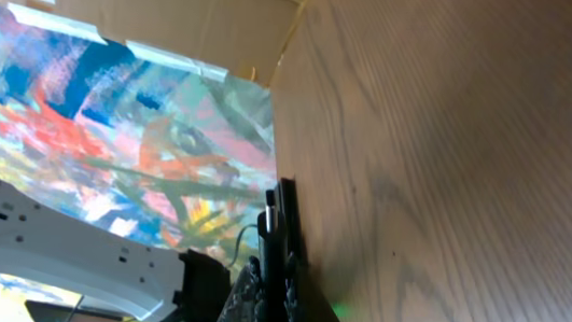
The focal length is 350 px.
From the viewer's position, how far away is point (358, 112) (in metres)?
0.425

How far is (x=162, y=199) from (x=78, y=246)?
0.900 metres

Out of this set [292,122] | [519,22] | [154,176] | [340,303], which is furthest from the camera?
[154,176]

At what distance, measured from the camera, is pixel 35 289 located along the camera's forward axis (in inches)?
62.94

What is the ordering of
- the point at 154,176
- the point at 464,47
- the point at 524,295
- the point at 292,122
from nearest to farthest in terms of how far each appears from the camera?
the point at 524,295, the point at 464,47, the point at 292,122, the point at 154,176

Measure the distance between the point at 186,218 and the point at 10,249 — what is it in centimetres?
100.4

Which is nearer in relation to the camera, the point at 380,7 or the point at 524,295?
the point at 524,295

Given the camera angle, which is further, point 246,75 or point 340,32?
point 246,75

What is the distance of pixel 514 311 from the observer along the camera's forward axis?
0.205 m

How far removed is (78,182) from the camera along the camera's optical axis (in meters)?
1.080

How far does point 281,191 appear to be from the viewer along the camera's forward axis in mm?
552

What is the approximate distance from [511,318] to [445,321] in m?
0.048

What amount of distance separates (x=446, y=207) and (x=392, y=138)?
0.100 metres

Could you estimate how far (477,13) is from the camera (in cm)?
28.5

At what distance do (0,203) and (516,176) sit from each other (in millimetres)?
383

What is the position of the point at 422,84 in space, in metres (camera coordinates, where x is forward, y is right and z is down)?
(0.327, 0.124, -0.070)

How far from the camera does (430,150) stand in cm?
29.8

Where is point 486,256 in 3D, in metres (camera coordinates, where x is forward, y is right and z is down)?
(0.229, 0.127, 0.061)

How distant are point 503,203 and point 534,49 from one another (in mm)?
101

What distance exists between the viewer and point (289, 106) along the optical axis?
67.8 cm

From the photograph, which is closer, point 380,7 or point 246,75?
point 380,7

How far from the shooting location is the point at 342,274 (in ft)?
1.235

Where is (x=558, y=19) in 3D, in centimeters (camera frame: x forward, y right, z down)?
(22.3, 16.6, -8.6)
